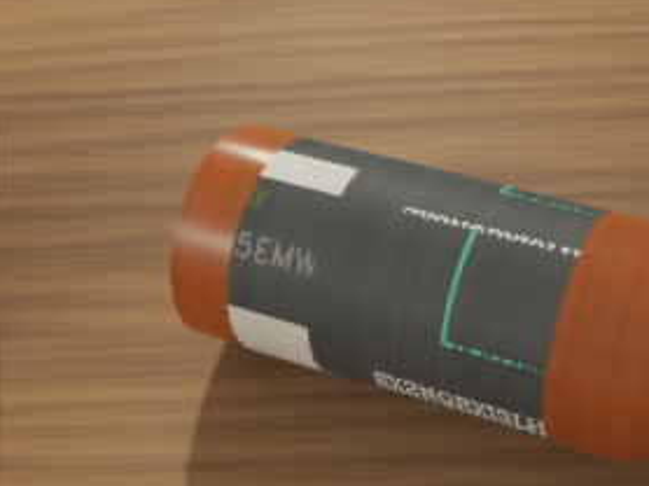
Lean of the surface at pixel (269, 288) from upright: 25°
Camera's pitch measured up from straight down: 47°
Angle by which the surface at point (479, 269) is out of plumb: 61°
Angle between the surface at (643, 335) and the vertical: 47°
